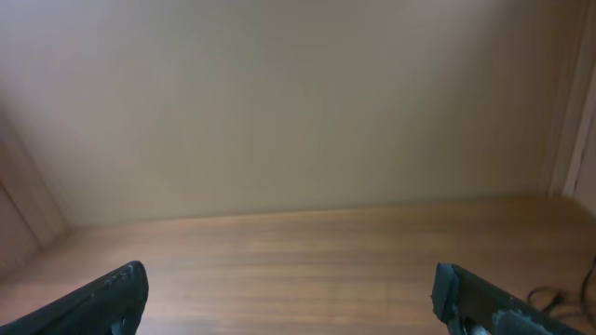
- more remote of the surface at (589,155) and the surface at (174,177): the surface at (174,177)
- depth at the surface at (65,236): 106.5 centimeters
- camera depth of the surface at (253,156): 87.5 centimeters
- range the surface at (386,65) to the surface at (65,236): 119.7 centimeters
